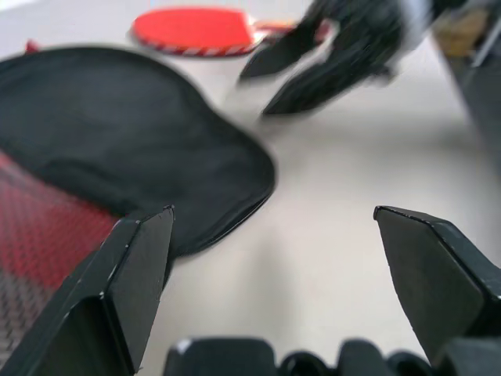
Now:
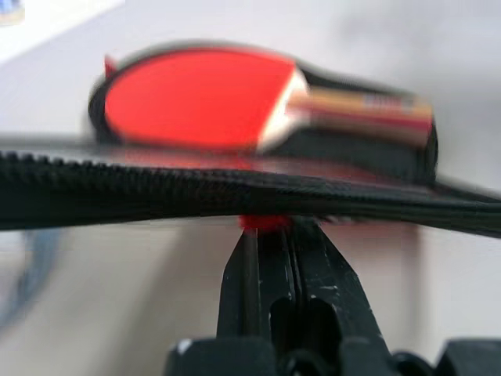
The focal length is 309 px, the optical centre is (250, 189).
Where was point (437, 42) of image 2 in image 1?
hidden
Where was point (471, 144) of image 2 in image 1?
[350, 144]
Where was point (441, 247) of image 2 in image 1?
[310, 224]
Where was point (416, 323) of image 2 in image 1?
[277, 284]
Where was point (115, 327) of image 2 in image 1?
out of view
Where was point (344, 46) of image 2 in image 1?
hidden
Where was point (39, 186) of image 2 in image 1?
on the gripper
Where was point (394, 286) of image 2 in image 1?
[264, 255]
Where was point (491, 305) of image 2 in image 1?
[340, 267]
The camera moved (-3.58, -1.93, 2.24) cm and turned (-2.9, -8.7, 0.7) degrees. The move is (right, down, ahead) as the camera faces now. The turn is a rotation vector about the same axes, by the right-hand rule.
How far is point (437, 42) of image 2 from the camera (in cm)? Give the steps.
Same point in image 1: hidden, so can't triangulate
Depth ≈ 31.0 cm
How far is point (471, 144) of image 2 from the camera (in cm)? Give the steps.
Same point in image 1: (350, 144)
Lens distortion: small
With the camera's turn undone = (350, 144) rotated by (2.9, 8.7, -0.7) degrees = (405, 123)
Parallax in x = 405 - 471 = -66 px
Pixels from centre = 405 - 250 = 155 px
Depth = (focal length * move right - pixels from centre * move ahead) / parallax = (309 * (-3.58) - 155 * 2.24) / (-66) = (-1106.22 - 347.2) / (-66) = -1453.42 / (-66) = 22.0 cm
